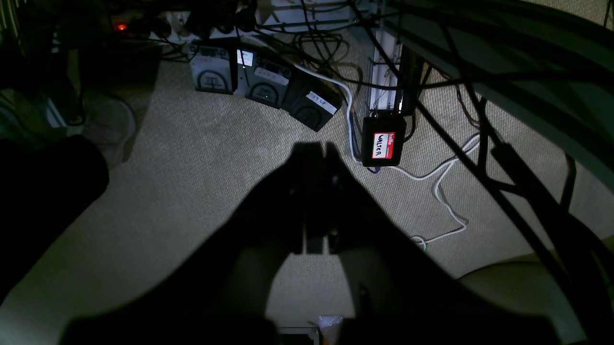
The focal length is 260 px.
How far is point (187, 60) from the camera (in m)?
0.627
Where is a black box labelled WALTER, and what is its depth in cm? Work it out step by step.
Pixel: (383, 144)
Endpoints: (362, 141), (403, 141)
Span in the image = 403 − 362 = 41 px
Actual span ≈ 10.3 cm
Depth = focal length × actual span / span in the image = 260 × 10.3 / 41 = 65.3 cm
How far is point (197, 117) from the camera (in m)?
0.712
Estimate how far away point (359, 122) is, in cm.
70.5
